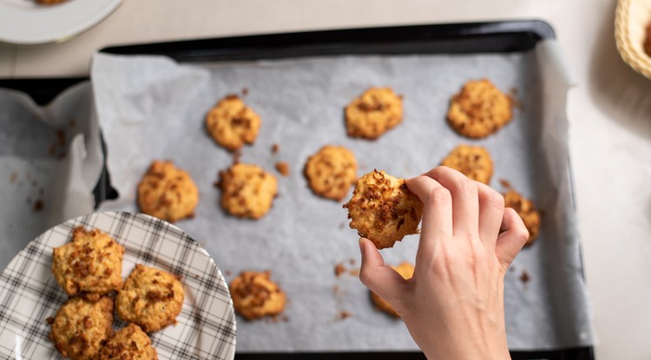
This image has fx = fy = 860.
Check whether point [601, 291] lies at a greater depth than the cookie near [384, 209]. yes
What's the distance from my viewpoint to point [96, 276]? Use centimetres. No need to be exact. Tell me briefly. The depth of point [96, 276] is 61 cm.
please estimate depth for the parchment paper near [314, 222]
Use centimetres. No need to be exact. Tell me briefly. The parchment paper near [314, 222] is at a depth of 75 cm.
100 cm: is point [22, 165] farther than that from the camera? no
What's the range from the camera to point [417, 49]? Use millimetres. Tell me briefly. Point [417, 49] sits 766 mm from the camera.
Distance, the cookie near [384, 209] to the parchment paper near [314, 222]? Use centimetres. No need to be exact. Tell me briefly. The Euclidean distance from the cookie near [384, 209] to the parchment paper near [314, 222] measures 19 cm.
